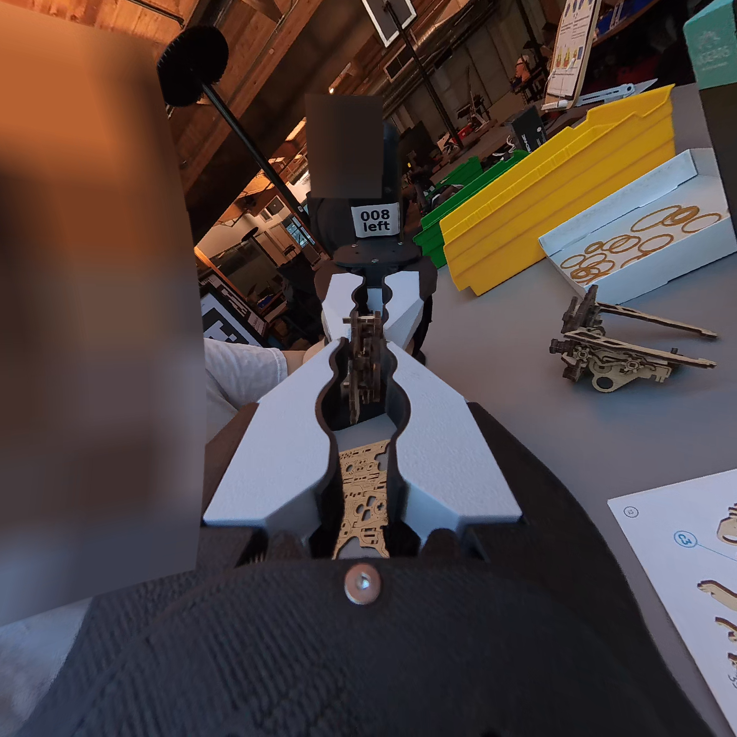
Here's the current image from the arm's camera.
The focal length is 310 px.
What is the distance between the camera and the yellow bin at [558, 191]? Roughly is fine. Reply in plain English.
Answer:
40 cm.
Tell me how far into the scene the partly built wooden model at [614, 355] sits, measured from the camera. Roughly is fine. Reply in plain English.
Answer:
Maybe 22 cm.
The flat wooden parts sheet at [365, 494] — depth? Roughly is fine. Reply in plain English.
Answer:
I'd say 32 cm.
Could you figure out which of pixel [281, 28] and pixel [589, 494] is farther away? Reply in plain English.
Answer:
Pixel [281, 28], I'd say.
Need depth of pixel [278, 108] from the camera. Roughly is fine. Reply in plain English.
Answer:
It's roughly 444 cm from the lens.
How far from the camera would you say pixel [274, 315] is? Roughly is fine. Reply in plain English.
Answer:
Maybe 305 cm.
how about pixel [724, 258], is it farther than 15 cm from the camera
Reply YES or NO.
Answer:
YES.
